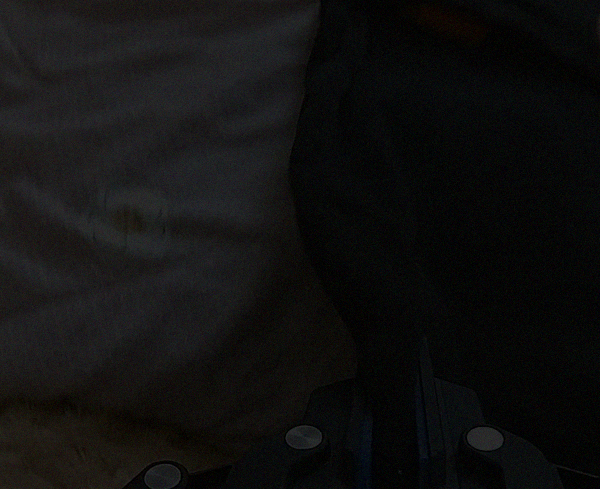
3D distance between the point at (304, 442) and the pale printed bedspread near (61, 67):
203 millimeters
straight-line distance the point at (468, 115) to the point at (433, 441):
156 millimeters
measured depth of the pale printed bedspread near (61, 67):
189 millimeters
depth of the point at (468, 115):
188 millimeters
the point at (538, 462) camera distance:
62 millimeters
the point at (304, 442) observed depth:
77 millimeters
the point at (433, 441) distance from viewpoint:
75 millimeters
